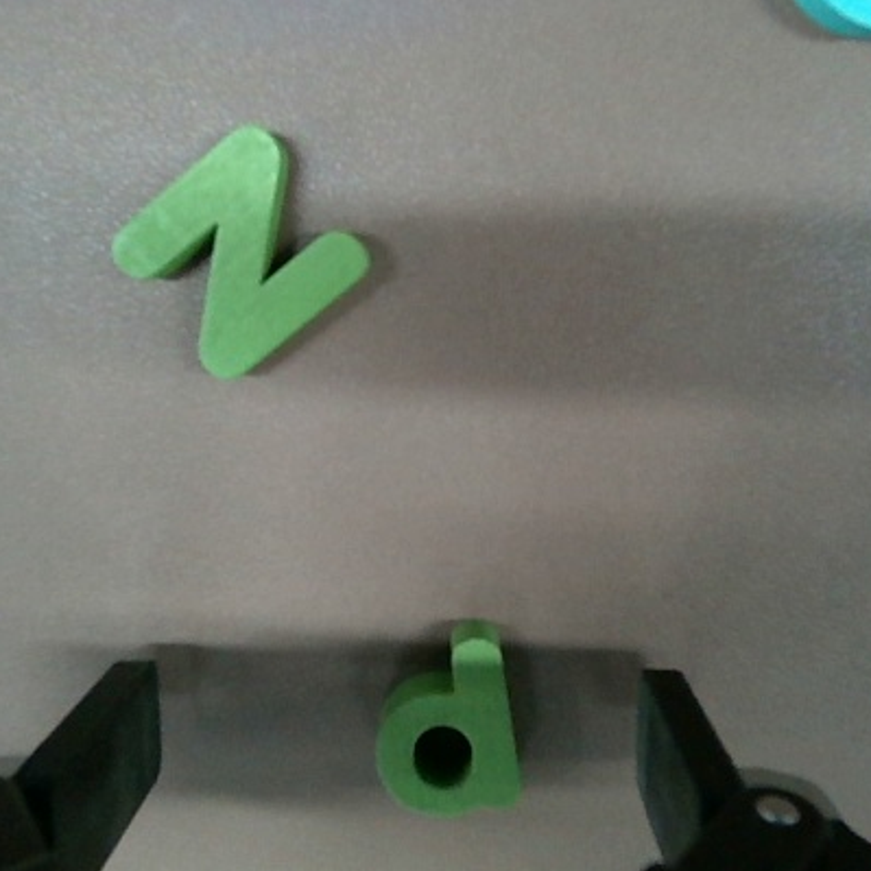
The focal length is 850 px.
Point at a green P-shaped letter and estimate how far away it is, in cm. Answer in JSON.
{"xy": [448, 754], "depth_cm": 15.2}
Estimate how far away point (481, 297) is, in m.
0.138
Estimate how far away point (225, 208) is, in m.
0.130
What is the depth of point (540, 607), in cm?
14.7
